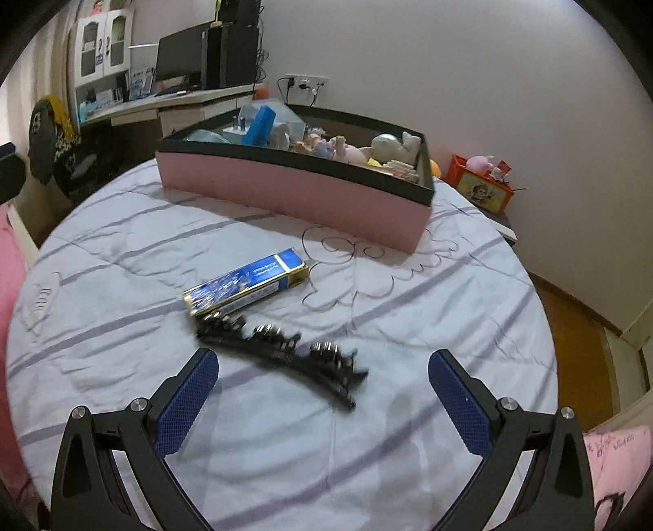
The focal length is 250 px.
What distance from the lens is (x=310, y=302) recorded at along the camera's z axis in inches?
5.98

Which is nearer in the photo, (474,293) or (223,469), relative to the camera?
(223,469)

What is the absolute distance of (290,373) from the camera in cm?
12.0

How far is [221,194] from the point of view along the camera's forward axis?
216mm

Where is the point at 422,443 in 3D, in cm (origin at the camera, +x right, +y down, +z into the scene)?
(5.0, 8.1, 9.8)

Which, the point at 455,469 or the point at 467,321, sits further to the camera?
the point at 467,321

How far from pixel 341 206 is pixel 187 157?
157 millimetres

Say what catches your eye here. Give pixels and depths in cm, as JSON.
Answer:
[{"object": "black hair clip", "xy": [282, 347], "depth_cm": 12.2}, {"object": "blue tin", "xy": [245, 288], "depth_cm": 14.0}, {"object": "desk", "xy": [449, 319], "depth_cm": 15.3}]

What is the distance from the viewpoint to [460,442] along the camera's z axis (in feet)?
0.318

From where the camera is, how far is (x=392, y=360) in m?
0.130

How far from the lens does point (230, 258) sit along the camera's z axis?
0.169m

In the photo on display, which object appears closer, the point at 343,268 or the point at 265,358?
the point at 265,358

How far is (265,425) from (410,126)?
4.450 ft

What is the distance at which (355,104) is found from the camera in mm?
1057

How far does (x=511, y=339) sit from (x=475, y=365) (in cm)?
4.9

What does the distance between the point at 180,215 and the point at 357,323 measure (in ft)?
0.584

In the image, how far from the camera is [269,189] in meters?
0.199

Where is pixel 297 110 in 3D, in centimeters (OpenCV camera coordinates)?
(-3.8, -27.2, 33.7)
